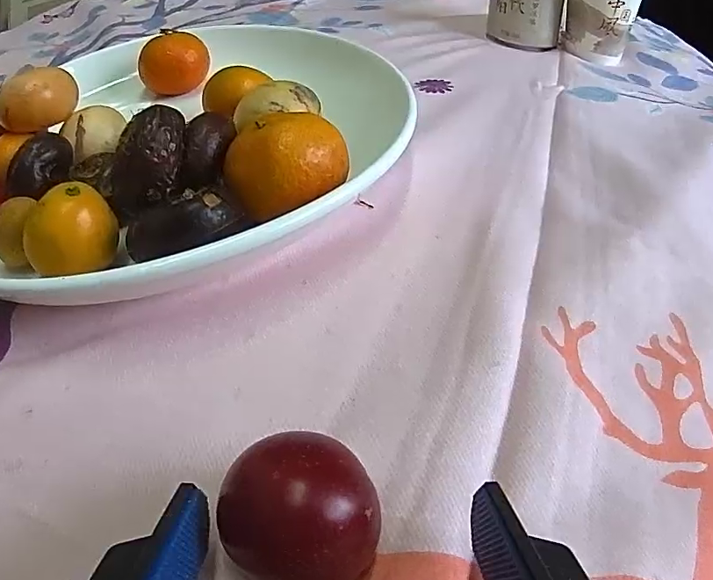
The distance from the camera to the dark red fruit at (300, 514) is 4.0 inches.
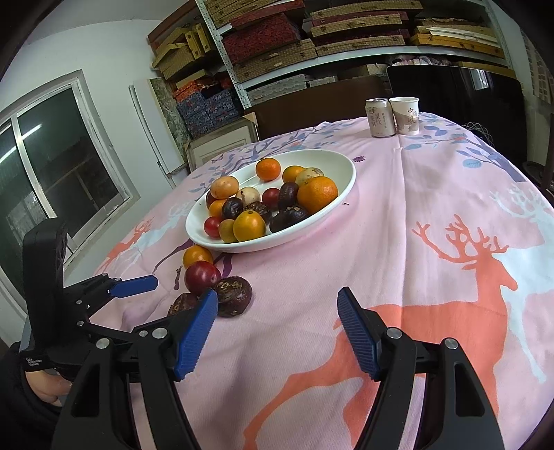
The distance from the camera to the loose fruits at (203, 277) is 7.7 inches.
